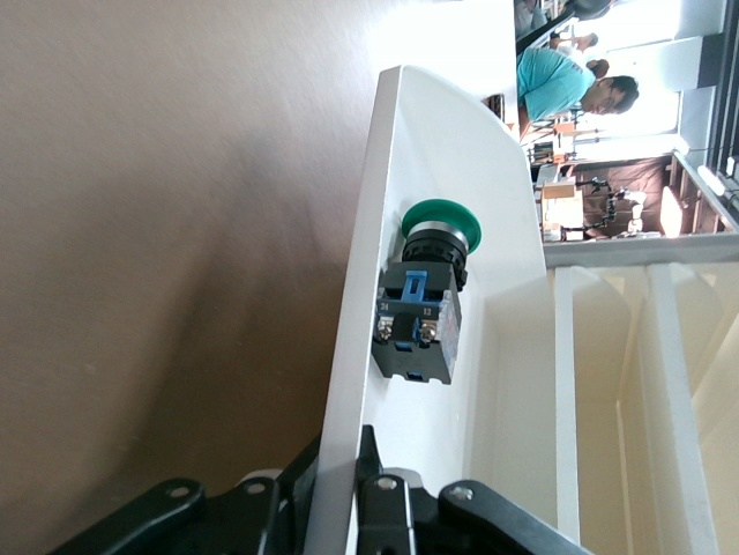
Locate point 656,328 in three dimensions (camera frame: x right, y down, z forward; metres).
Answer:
(0.205, 0.034, 0.322)

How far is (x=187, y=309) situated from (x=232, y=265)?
0.118 ft

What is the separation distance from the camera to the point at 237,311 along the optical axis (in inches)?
9.07

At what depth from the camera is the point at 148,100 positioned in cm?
18.3

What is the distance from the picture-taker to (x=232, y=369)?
22.7cm

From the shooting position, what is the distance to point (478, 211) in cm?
30.7

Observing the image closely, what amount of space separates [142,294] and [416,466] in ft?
0.540

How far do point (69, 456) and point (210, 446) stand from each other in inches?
2.68

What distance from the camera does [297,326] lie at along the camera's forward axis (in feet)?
0.917

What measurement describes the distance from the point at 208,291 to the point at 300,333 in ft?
0.271

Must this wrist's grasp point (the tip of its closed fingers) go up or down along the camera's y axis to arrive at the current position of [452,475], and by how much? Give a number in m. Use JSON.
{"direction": "down", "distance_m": 0.061}

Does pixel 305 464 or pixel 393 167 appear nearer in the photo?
pixel 305 464

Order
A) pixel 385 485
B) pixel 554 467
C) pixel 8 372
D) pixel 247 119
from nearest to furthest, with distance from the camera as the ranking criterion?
pixel 385 485
pixel 8 372
pixel 247 119
pixel 554 467

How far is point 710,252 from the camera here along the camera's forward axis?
0.329 meters

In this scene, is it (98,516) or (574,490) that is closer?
(98,516)

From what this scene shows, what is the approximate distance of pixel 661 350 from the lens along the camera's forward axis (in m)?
0.307

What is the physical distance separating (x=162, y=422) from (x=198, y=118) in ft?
0.449

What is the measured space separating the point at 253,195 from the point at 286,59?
95mm

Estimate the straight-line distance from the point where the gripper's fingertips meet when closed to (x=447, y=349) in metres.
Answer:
0.058

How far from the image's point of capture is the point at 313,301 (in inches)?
11.69

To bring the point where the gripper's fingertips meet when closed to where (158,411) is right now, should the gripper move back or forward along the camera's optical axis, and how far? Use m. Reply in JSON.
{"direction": "forward", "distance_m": 0.022}

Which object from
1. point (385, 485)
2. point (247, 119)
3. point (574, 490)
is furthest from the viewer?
point (574, 490)

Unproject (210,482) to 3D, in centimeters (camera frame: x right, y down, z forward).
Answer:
(-7.7, 9.5, 21.2)

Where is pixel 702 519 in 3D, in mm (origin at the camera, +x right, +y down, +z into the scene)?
(186, 133, 251)

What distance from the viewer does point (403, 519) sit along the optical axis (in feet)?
0.318

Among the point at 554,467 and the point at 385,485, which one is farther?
the point at 554,467

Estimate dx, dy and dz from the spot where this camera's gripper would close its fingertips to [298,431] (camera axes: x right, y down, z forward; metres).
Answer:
(-0.036, 0.031, 0.115)
